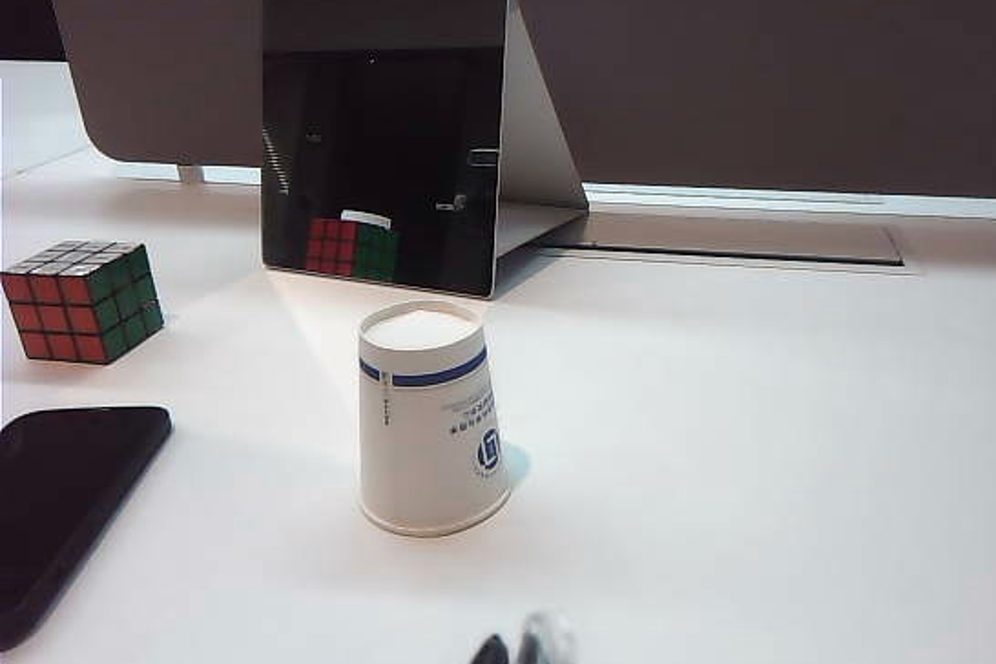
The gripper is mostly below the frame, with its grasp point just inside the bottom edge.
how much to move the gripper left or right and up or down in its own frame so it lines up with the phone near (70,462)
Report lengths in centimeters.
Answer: Left by 24.4 cm and down by 18.0 cm
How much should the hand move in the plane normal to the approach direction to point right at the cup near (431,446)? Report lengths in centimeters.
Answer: Left by 6.4 cm and down by 14.6 cm
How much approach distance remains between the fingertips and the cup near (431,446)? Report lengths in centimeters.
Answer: 20.9 cm
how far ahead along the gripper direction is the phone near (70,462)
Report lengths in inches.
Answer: 9.2 in
